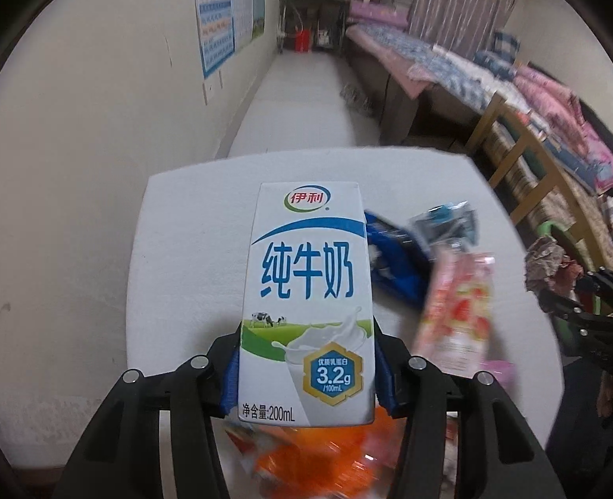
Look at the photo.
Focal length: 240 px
### Please tell me whether point [294, 204] or point [193, 146] is farther from the camera. Answer in a sentence.
The farther one is point [193, 146].

### I'd like to know which is nearer the camera: point [390, 381] or point [348, 92]. Answer in a sentence.
It's point [390, 381].

### What's the distance to point [378, 333] from the camera position? Roughly is fine. Tell me briefly.
Maybe 93 mm.

